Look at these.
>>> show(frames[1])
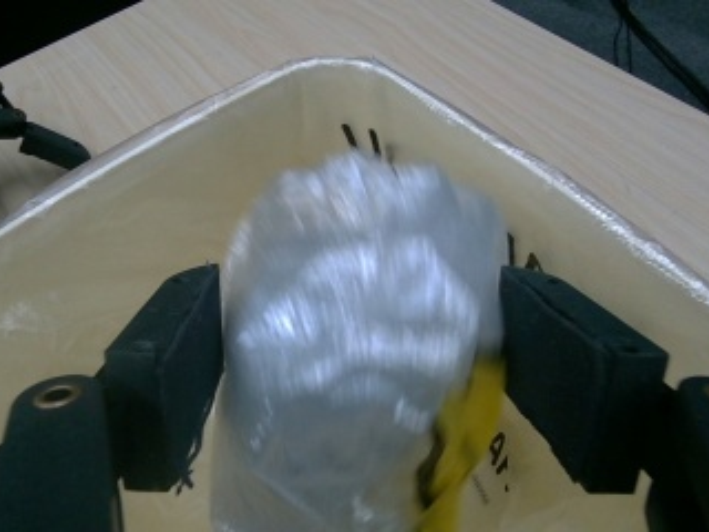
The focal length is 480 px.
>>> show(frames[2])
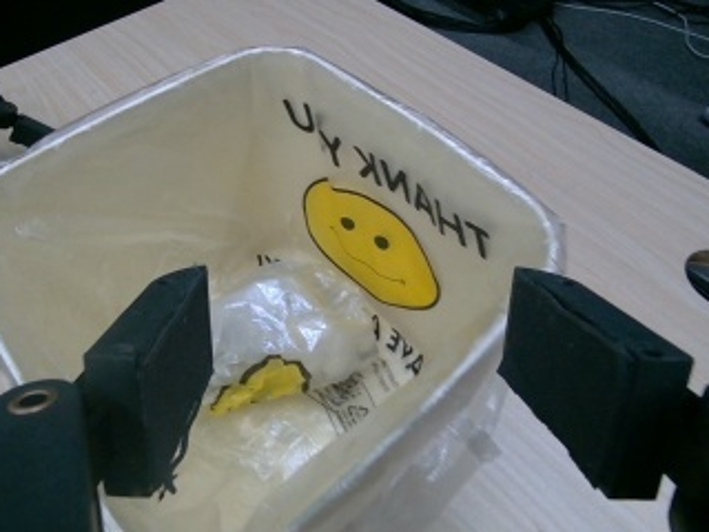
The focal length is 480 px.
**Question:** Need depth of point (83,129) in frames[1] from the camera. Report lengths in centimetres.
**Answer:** 33.4 cm

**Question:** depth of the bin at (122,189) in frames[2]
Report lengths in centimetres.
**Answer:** 19.9 cm

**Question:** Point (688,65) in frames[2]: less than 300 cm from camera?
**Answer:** yes

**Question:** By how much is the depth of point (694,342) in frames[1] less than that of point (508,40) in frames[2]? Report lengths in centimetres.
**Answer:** 147.0 cm

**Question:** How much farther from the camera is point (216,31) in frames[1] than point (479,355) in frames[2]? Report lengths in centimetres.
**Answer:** 25.7 cm

